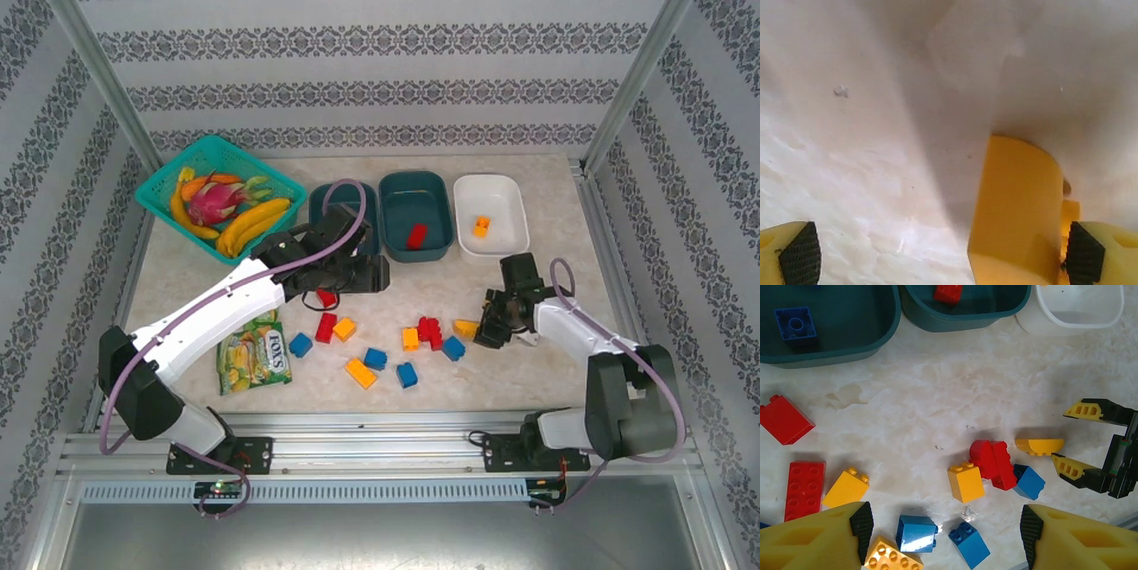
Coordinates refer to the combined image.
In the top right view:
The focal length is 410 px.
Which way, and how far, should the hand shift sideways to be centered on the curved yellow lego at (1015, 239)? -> 1.5 cm right
